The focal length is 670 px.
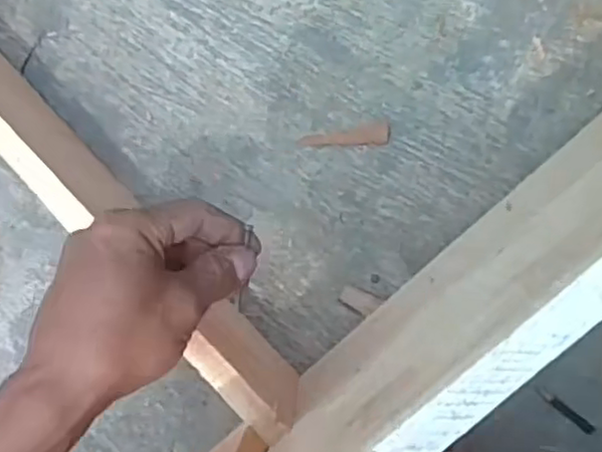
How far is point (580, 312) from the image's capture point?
0.905 ft

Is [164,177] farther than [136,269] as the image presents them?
Yes

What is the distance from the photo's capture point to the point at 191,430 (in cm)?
55.3

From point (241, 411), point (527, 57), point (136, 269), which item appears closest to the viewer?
point (136, 269)

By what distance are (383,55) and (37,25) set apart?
0.907 feet

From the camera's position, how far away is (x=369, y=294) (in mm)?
550

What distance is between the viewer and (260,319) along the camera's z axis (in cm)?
55.2

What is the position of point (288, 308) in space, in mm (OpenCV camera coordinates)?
(-11, 67, 549)

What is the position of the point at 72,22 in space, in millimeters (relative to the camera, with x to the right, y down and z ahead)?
(-182, -162, 541)

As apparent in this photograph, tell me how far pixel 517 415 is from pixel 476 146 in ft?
0.73

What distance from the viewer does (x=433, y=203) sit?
547 mm

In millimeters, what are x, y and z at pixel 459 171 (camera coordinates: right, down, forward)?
(127, -43, 544)

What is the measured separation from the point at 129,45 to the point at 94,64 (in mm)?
33

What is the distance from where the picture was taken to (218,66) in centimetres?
54.3

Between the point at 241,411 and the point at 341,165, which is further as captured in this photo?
the point at 341,165

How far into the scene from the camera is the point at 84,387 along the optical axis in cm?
28.3

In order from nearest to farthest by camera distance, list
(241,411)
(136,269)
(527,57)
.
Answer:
(136,269)
(241,411)
(527,57)

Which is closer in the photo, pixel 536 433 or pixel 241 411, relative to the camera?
pixel 241 411

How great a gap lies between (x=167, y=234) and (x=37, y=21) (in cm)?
30.3

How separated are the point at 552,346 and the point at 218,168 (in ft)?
1.09

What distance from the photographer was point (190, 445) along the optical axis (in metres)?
0.55

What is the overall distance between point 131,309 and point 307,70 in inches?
11.87

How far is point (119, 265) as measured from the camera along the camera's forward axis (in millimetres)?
304
